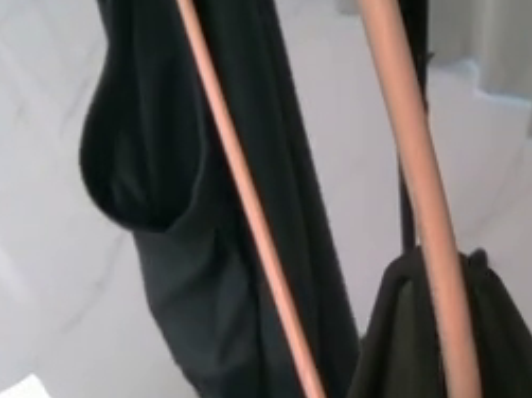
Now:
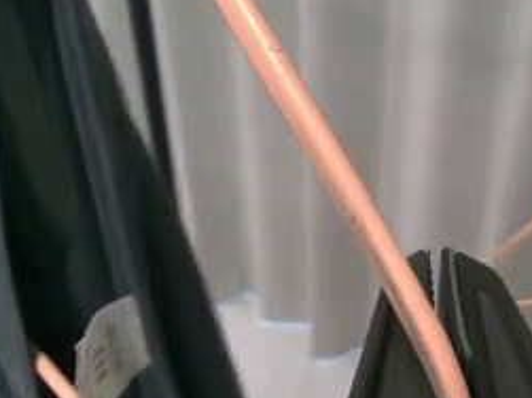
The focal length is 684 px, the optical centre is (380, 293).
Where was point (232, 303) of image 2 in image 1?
[451, 70]
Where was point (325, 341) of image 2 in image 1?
out of view
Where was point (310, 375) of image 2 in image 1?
[522, 155]
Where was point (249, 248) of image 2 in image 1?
[478, 9]
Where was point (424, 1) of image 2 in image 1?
out of view
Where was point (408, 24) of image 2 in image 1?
out of view
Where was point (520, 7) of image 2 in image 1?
out of view
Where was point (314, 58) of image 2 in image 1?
out of view
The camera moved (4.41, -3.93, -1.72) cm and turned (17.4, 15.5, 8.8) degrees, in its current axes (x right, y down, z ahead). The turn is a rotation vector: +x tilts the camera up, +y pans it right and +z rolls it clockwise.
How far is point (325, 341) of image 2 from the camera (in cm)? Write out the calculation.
In image 1: out of view, so can't triangulate
Depth ≈ 165.4 cm
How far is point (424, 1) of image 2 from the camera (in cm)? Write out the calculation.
In image 1: out of view, so can't triangulate
Depth ≈ 110.4 cm
